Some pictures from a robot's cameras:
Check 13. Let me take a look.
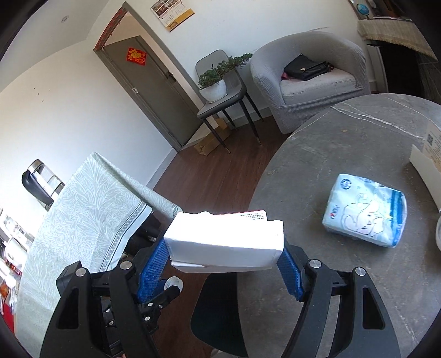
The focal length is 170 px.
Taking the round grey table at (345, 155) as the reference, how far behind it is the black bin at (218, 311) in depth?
10.2 inches
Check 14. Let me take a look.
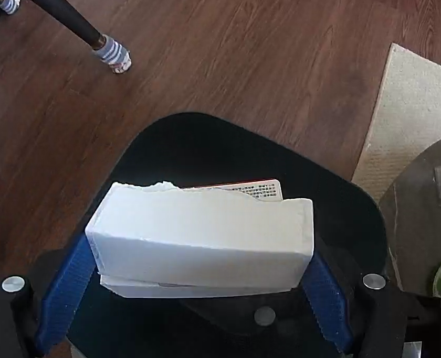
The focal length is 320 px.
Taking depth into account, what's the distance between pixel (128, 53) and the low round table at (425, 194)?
23.9 inches
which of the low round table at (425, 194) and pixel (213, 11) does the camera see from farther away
pixel (213, 11)
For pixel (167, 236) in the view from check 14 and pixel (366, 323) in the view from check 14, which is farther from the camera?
pixel (167, 236) in the view from check 14
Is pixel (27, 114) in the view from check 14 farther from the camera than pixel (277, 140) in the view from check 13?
no
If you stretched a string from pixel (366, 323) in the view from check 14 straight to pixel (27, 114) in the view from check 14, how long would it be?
29.4 inches
